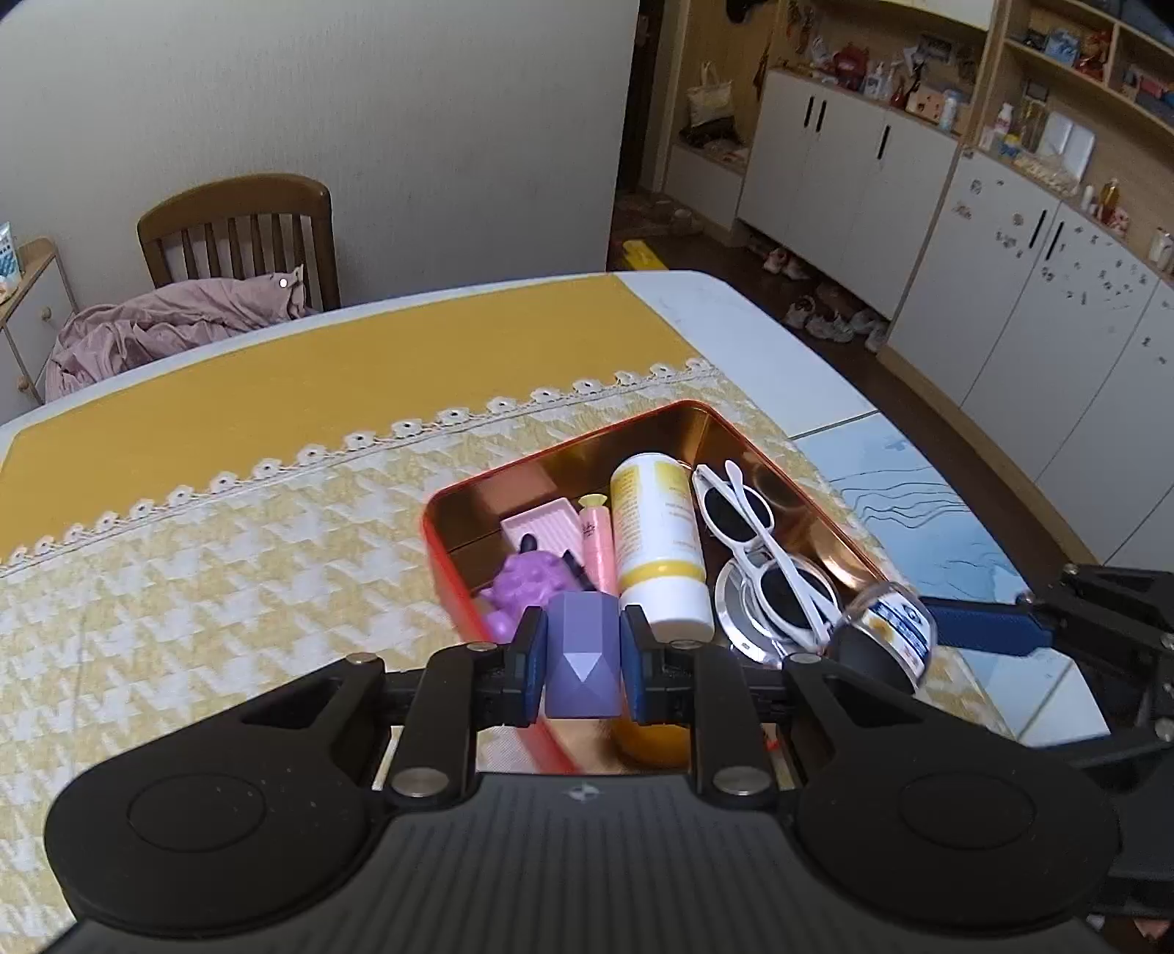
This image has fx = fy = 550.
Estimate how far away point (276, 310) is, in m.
0.72
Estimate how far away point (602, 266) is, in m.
1.36
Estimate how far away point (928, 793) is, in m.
0.05
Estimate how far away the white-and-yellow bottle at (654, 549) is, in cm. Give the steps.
True size ≈ 4.4 cm
Opposite edges: (614, 556), (701, 543)
Apparent size = sqrt((701 - 614)^2 + (556 - 543)^2) = 88 px
Distance = focal length * true size / apparent size = 550 * 4.4 / 88 = 27.5 cm
